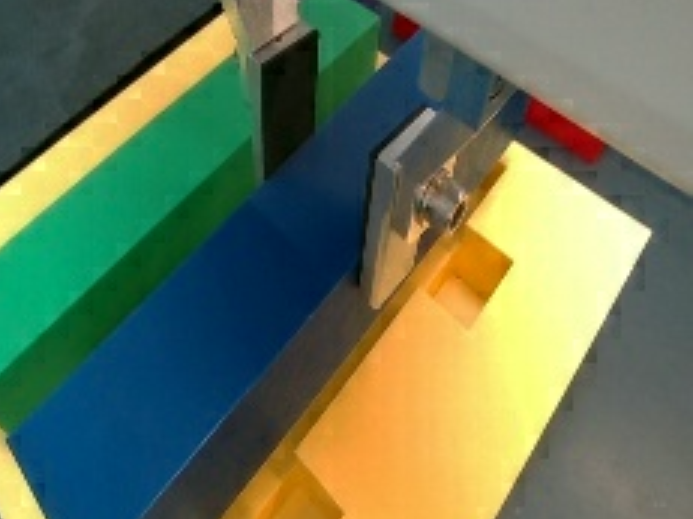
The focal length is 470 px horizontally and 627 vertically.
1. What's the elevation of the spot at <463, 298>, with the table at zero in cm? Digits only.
2.8
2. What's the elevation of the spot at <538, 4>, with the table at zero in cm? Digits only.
17.2
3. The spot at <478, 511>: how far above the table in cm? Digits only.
5.3
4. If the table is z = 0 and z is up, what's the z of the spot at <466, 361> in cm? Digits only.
5.3
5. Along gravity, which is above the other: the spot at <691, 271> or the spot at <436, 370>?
spot at <436, 370>
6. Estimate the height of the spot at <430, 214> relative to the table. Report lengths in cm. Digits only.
12.2
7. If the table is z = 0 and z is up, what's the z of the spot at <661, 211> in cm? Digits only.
0.0
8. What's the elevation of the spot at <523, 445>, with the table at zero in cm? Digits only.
5.3
